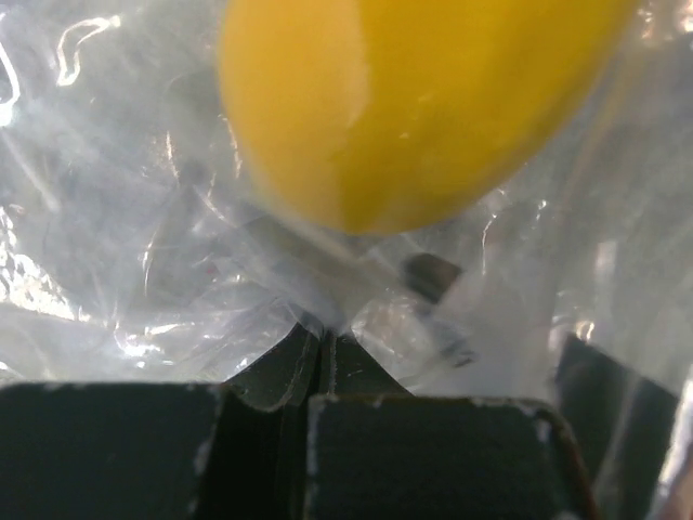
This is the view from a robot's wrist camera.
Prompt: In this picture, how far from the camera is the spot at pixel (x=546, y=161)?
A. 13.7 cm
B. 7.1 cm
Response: A

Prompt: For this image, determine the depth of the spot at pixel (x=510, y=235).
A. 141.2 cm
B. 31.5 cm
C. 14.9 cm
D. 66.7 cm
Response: C

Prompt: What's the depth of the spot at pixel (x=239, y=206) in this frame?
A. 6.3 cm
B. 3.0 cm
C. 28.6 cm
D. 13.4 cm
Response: D

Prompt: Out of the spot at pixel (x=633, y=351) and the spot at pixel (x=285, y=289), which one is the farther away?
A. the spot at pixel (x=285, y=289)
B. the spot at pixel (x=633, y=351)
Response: B

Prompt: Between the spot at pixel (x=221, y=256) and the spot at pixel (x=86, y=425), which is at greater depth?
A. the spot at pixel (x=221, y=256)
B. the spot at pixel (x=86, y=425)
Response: A

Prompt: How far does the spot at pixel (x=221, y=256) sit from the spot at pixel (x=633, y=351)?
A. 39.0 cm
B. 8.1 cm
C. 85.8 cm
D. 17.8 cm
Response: D

